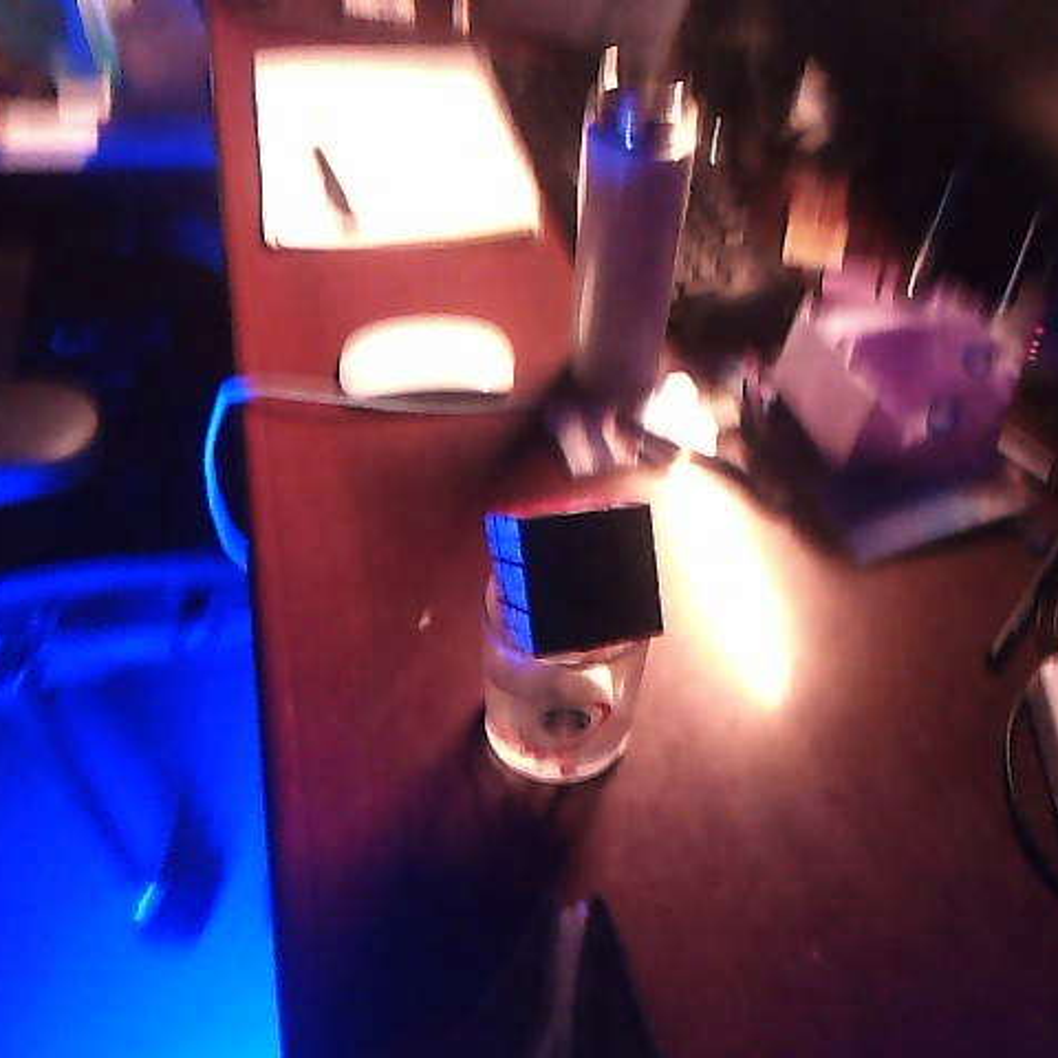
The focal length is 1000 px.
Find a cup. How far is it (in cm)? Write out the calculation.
Position in the image: (558, 710)
Endpoints: (482, 673), (636, 704)
Size in the image = √((636 − 482)² + (704 − 673)²) = 157 px
Actual size ≈ 7.5 cm
Distance from the camera = focal length × actual size / size in the image = 1000 × 7.5 / 157 = 47.8 cm
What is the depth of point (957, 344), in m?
0.661
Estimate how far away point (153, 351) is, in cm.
115.1
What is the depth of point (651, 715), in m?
0.522
